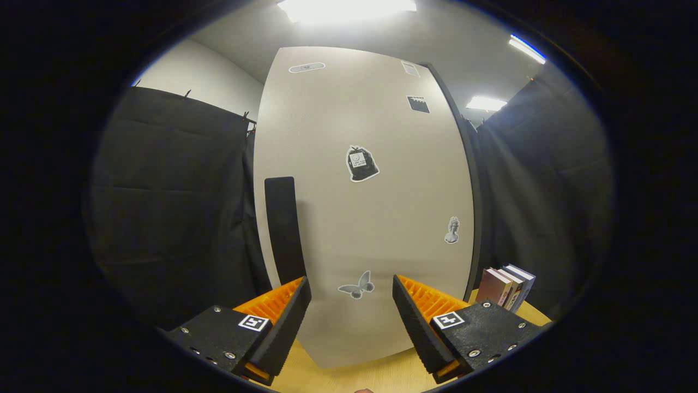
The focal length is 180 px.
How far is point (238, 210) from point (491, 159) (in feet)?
5.779

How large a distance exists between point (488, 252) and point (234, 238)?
159.7 cm

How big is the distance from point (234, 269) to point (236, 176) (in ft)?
2.037

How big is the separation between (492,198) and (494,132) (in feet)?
1.950

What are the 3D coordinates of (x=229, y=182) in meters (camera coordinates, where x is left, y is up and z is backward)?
(0.716, 0.139, -0.845)

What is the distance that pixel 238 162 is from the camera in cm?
90.8

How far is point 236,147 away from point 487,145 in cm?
181.3

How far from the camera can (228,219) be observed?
81.2cm

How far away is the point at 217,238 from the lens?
72.9cm

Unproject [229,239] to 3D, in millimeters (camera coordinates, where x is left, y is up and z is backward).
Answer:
(677, -227, -790)

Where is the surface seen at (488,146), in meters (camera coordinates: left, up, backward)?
(-1.067, 0.516, -1.041)

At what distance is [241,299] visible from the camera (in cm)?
72.1

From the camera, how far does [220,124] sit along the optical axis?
0.778 m

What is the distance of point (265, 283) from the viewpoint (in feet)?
2.750

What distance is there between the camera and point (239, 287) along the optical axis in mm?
745

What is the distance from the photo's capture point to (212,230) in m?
0.719

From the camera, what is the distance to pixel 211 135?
73.2cm

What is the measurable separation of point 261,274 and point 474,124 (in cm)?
221.0
